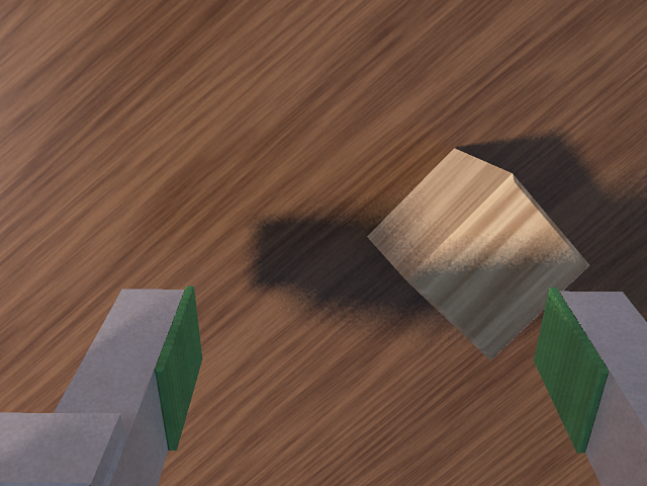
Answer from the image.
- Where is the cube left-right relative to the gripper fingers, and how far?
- 27mm right
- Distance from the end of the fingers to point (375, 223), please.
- 48mm
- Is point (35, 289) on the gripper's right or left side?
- left
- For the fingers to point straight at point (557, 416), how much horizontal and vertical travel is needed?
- 73mm right; 77mm down
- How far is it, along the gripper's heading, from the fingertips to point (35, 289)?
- 25mm
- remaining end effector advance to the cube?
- 17mm
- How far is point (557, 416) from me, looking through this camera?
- 215mm
